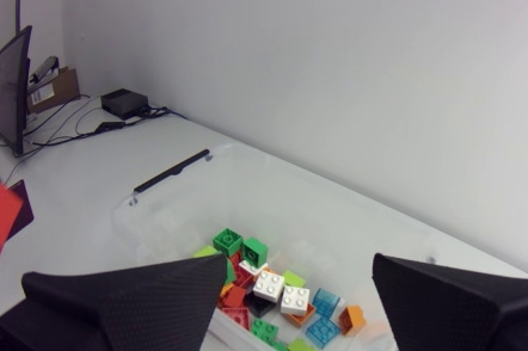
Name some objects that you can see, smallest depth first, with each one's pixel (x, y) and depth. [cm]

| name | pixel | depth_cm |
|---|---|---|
| lime green toy brick | [266, 332] | 29.5 |
| blue translucent toy brick | [323, 331] | 30.6 |
| orange toy brick | [351, 320] | 30.9 |
| white toy brick | [295, 301] | 31.4 |
| orange toy brick | [234, 297] | 31.6 |
| white toy brick | [269, 285] | 32.5 |
| blue translucent toy brick | [325, 302] | 33.0 |
| green toy brick | [290, 278] | 35.3 |
| green toy brick | [228, 241] | 36.2 |
| green toy brick | [255, 252] | 36.2 |

